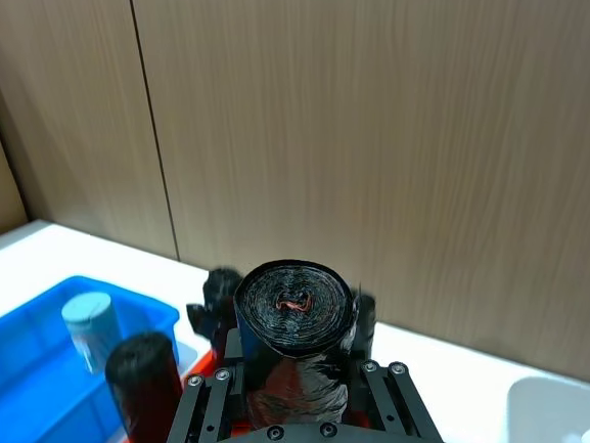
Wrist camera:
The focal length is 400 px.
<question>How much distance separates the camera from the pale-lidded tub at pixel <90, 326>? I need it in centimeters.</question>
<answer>41.3</answer>
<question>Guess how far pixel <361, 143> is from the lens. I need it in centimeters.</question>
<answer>43.3</answer>
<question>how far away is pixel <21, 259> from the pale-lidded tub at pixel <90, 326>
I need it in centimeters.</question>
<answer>38.1</answer>
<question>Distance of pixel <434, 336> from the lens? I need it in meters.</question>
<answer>0.494</answer>
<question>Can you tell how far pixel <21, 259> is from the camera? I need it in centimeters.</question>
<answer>68.5</answer>
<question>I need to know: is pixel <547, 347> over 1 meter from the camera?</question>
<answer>No.</answer>
